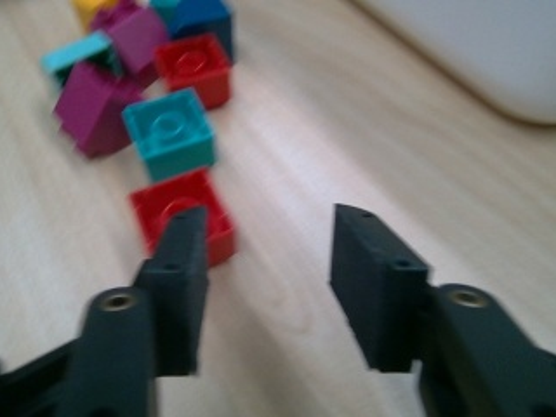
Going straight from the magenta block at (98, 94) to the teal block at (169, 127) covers 3.4 centimeters.
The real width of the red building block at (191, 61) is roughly 3.3 centimeters.
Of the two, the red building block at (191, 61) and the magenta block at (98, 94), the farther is the red building block.
